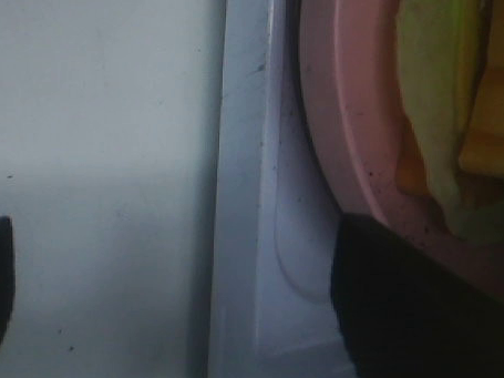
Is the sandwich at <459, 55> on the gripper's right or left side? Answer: right
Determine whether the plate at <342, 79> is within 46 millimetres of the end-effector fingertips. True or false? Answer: false
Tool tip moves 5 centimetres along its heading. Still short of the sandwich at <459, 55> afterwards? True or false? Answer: true
